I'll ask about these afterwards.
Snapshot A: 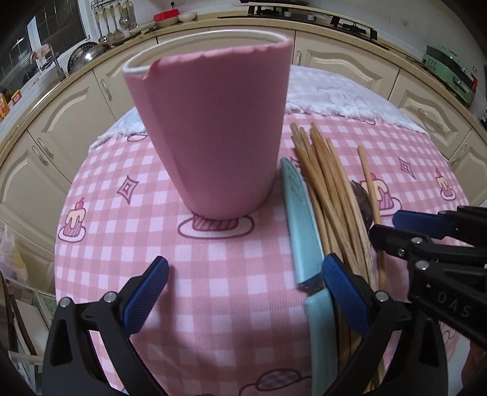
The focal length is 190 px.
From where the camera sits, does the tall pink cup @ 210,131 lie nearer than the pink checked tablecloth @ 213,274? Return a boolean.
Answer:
true
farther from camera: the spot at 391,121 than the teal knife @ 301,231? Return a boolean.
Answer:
true
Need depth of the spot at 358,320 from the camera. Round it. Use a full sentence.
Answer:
The camera is separated from the spot at 358,320 by 6 cm.
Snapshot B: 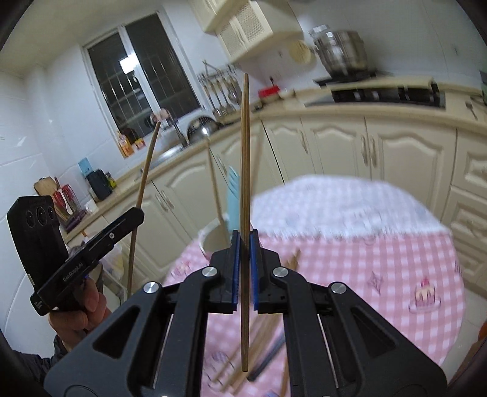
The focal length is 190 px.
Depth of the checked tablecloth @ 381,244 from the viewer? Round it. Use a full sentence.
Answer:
Looking through the camera, the checked tablecloth @ 381,244 is about 24 cm away.
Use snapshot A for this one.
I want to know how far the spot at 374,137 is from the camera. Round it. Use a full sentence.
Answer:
The image puts the spot at 374,137 at a depth of 18 cm.
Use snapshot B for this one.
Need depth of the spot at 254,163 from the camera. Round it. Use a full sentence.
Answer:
Seen from the camera, the spot at 254,163 lies at a depth of 138 cm.
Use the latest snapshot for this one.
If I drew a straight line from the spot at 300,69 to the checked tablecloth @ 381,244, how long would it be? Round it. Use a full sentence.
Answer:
The spot at 300,69 and the checked tablecloth @ 381,244 sit about 159 cm from each other.
